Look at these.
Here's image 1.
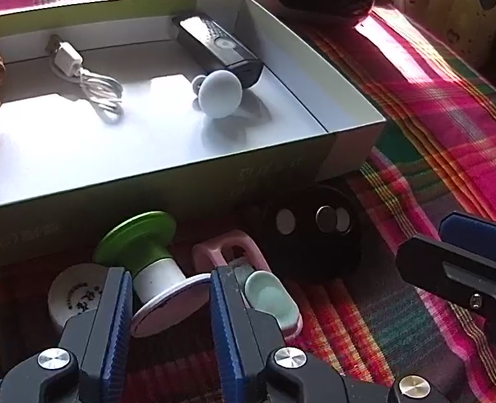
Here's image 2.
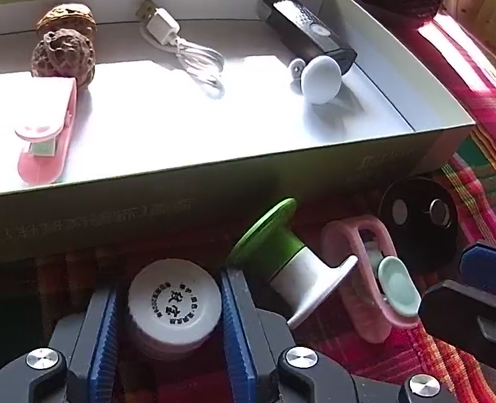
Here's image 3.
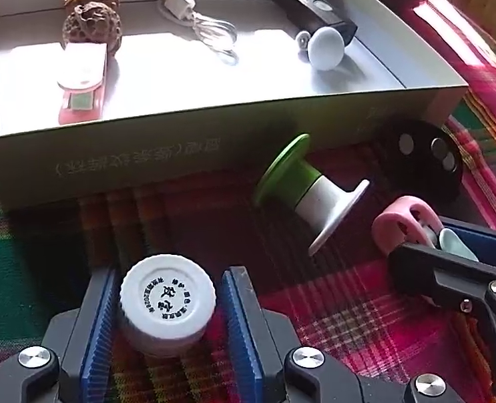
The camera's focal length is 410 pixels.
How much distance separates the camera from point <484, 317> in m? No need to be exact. 0.12m.
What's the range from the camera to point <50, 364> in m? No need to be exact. 0.07m.
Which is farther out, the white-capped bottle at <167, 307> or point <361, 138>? Point <361, 138>.
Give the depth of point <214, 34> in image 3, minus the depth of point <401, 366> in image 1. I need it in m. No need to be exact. 0.06m.
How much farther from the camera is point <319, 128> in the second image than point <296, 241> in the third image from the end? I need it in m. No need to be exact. 0.04m.
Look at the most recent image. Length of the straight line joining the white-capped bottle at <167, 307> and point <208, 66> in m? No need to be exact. 0.14m.
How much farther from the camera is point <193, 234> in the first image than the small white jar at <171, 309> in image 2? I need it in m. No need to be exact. 0.06m.
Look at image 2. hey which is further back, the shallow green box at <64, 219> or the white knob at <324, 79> The white knob.
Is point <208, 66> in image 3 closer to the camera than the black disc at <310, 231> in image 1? No.
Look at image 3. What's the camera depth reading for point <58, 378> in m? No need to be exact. 0.07m.
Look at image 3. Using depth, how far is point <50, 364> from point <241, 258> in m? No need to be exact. 0.08m.
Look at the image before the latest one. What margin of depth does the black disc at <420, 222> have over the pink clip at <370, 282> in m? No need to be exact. 0.03m.
